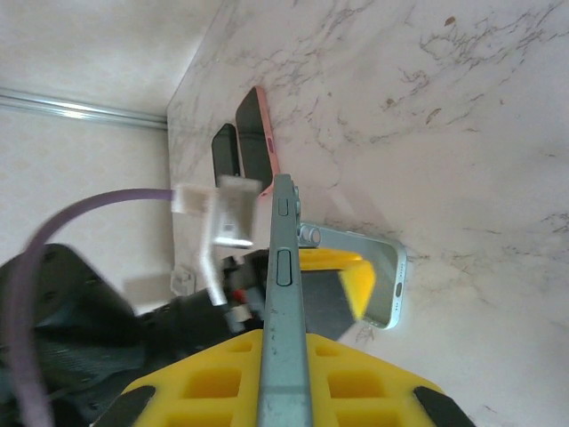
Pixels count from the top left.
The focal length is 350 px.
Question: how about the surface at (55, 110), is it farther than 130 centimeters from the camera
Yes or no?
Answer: No.

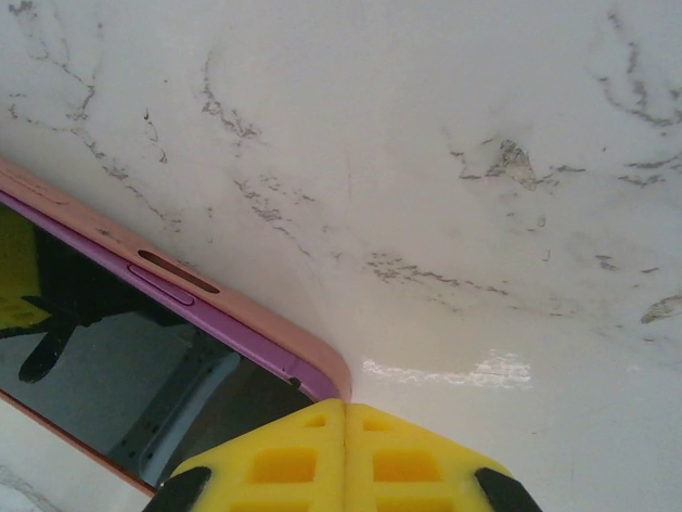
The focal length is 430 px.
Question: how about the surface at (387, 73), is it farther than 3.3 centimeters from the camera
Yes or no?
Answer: Yes.

